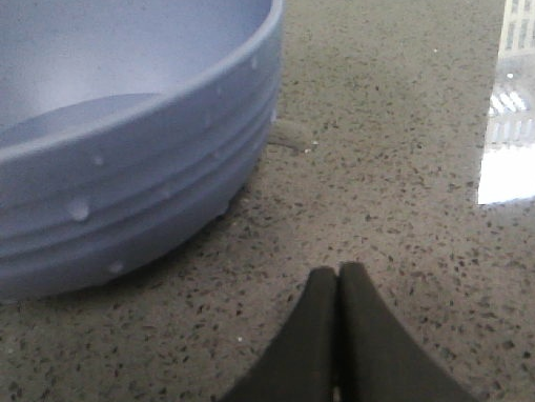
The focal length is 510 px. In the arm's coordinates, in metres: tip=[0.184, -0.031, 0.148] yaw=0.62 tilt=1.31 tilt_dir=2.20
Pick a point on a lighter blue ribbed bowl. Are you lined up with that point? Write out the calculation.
Lighter blue ribbed bowl: at (117, 123)
Spot straight below the gripper: (352, 378)
Error right in the picture ≈ -0.044 m
Error up in the picture ≈ 0.016 m
Picture right, in the arm's axes = (cos(yaw), sin(yaw)) = (cos(0.62), sin(0.62)) = (0.814, 0.581)
Picture up, in the arm's axes = (-sin(yaw), cos(yaw)) = (-0.581, 0.814)
Move = error right · picture right + error up · picture up = -0.044 · (0.814, 0.581) + 0.016 · (-0.581, 0.814) = (-0.045, -0.013) m
Goal = tip + move = (0.184, -0.031) + (-0.045, -0.013) = (0.139, -0.044) m
Distance to move = √((-0.045)² + (-0.013)²) = 0.047 m
Lined up (within 0.02 m)? 0.047 ≥ 0.02, so no
